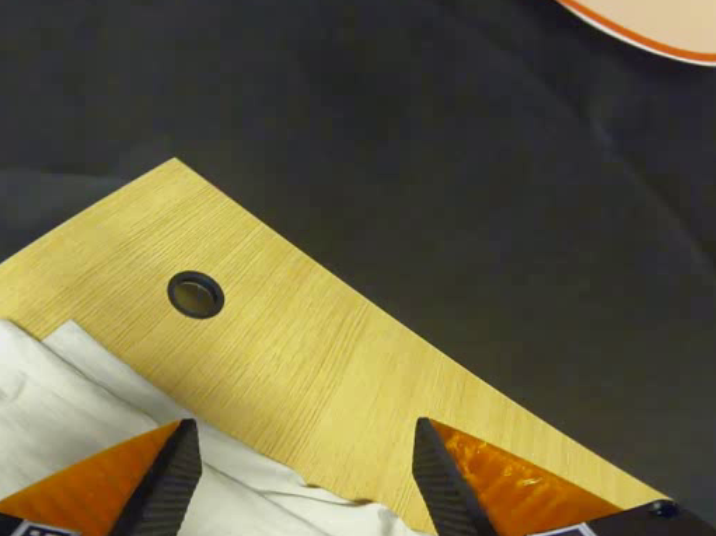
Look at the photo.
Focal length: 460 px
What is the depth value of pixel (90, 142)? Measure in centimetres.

42.9cm

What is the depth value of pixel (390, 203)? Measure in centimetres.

40.7cm

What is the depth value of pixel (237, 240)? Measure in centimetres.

49.2cm

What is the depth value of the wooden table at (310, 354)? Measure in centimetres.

44.4cm

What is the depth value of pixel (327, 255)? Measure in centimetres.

50.9cm

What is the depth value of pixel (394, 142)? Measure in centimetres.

35.4cm

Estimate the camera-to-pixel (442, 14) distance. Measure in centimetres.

25.4cm

